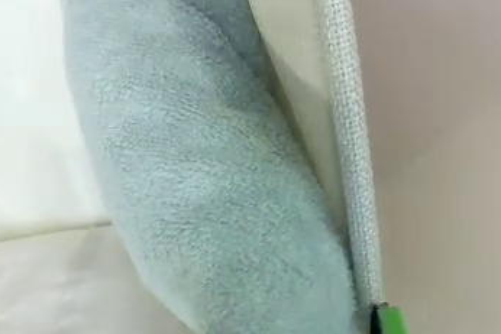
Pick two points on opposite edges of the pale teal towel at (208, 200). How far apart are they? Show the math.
Actual span ≈ 5.8 cm
Endpoints: (119, 231), (309, 167)
Span in pixels = √((309 − 119)² + (231 − 167)²) = 200 px
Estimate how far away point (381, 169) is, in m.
0.283
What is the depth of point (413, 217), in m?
0.299
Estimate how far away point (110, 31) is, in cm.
16.2
